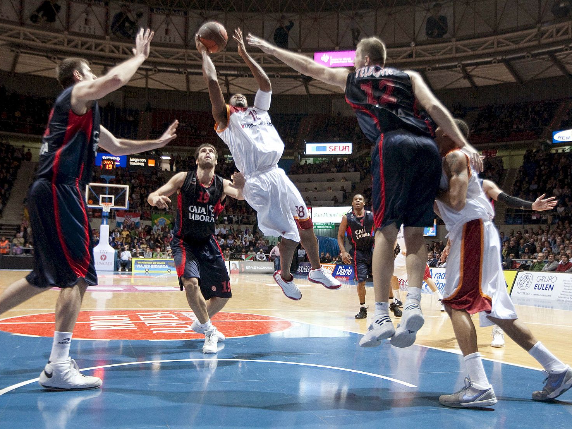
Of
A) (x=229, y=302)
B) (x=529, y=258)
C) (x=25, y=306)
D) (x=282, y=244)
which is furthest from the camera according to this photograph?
(x=529, y=258)

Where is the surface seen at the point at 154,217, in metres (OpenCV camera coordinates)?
(-7.47, 0.17, 28.92)

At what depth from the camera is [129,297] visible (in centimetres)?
1109

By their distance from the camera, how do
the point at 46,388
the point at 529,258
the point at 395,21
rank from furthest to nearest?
1. the point at 395,21
2. the point at 529,258
3. the point at 46,388

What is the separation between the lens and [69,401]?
340 centimetres

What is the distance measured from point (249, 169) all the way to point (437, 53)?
22777 mm

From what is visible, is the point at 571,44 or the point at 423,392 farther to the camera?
the point at 571,44

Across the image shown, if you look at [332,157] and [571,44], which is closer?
[571,44]

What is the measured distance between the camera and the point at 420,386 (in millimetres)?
4069

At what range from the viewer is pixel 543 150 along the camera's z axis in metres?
27.9

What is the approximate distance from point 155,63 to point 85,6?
197 inches

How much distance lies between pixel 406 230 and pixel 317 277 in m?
1.79

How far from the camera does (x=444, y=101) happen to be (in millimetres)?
32007

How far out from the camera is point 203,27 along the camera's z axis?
492 centimetres

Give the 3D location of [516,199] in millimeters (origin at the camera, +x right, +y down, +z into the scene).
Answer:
(2525, -159, 5509)

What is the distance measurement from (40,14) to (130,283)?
17.3 metres

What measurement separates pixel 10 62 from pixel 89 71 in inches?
1161

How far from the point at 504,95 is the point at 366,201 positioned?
11020 mm

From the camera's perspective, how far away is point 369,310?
9981 millimetres

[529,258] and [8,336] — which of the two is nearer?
[8,336]

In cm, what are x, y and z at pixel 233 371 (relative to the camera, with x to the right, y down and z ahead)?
(-46, 138, 443)

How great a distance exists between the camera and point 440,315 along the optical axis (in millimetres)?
9466

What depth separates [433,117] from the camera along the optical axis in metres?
3.53
